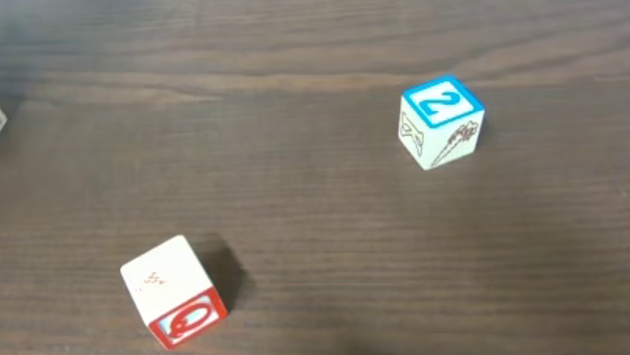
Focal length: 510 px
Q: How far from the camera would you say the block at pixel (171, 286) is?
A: 20.6 cm
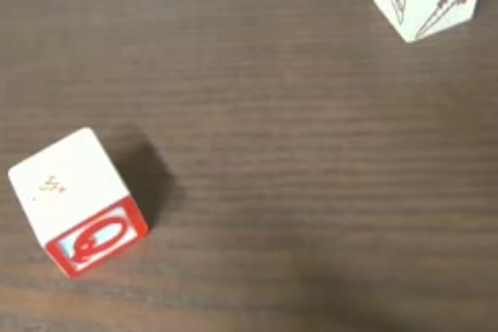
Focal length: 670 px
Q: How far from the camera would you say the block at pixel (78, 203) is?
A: 20.4 cm
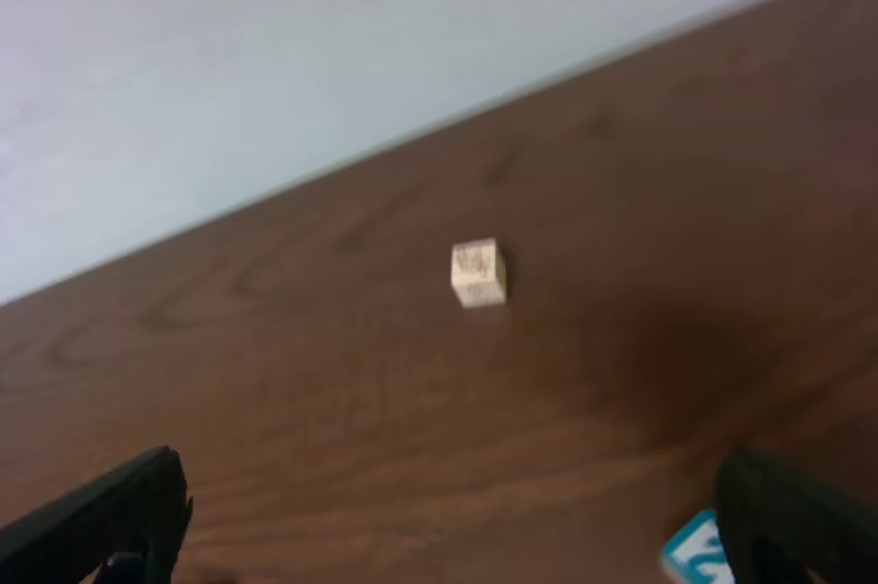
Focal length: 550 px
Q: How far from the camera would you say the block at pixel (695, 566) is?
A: 22.5 cm
